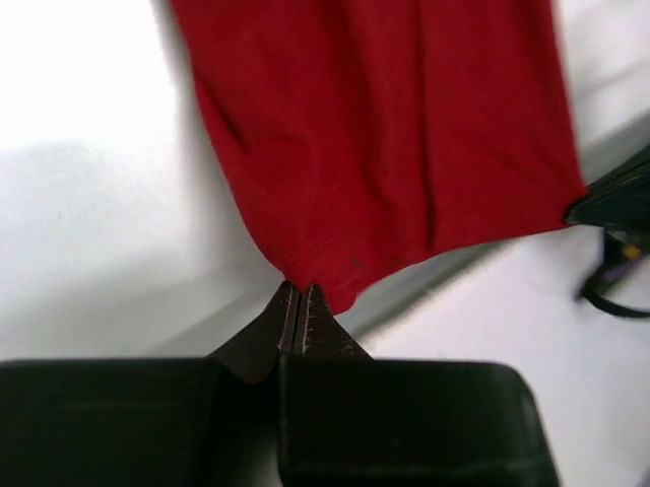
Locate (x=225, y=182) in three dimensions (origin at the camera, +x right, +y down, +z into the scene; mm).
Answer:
(-40, -28, 173)

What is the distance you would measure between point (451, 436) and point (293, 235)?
0.15 meters

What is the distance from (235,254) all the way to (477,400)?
0.519 feet

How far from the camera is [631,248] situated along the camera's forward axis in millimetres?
385

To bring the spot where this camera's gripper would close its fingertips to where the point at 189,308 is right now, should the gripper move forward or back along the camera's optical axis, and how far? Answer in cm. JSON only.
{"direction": "forward", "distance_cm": 2.6}

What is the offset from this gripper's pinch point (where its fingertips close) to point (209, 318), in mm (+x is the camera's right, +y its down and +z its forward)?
(-44, 15, 32)

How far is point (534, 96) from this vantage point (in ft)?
0.80

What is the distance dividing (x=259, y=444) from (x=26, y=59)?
144 mm

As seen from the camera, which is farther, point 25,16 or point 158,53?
point 158,53

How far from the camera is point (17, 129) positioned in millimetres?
132

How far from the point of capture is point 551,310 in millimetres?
347

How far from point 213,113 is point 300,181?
4.6 centimetres

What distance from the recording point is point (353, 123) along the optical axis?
0.20 m

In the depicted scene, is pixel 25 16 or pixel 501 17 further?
pixel 501 17

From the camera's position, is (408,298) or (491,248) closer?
(408,298)

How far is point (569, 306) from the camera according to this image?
36.4cm

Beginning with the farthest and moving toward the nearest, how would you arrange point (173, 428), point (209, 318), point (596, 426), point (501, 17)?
point (596, 426) → point (501, 17) → point (209, 318) → point (173, 428)

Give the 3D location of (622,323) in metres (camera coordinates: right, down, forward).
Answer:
(0.340, 0.085, 0.439)

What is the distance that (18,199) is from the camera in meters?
0.14

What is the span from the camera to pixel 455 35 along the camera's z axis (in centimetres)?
21.5

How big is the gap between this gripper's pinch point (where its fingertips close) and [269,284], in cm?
4.8

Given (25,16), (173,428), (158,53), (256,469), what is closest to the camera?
(173,428)

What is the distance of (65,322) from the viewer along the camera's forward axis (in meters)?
0.15

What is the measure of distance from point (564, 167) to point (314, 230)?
0.18 metres

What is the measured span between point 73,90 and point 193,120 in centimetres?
4.2

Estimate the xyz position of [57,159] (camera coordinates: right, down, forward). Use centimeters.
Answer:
(-9.2, -3.1, 13.9)

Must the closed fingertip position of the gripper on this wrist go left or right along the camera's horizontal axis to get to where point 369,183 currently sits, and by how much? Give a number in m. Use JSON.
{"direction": "right", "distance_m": 0.032}
